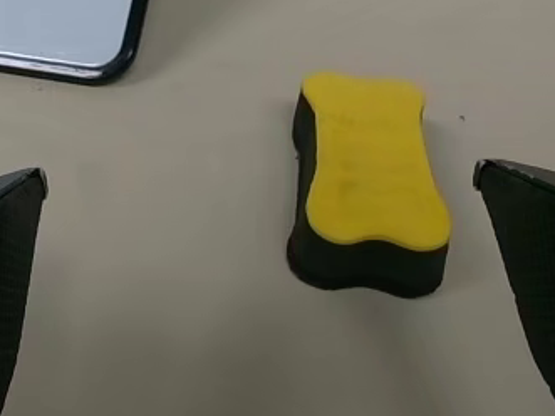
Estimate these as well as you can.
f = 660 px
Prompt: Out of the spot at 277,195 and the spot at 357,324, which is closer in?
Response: spot at 357,324

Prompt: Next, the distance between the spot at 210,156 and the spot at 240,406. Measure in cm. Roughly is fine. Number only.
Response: 8

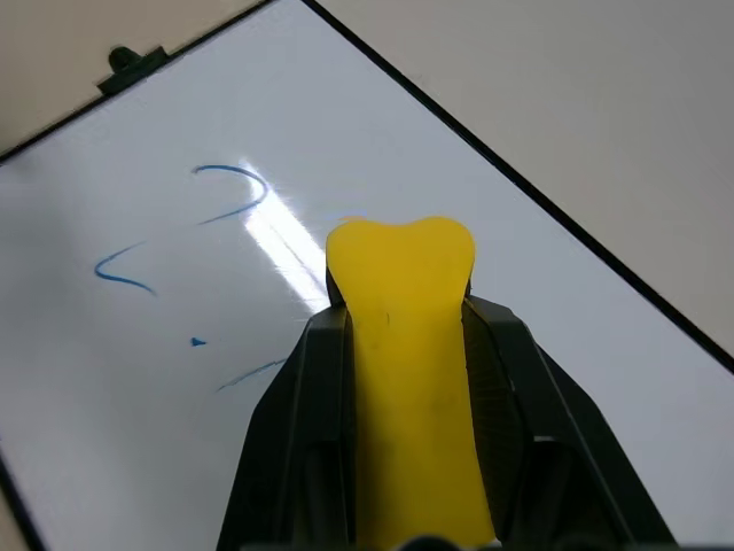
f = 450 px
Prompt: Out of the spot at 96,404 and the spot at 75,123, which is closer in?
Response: spot at 96,404

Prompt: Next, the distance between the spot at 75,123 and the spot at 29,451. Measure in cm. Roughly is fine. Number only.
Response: 13

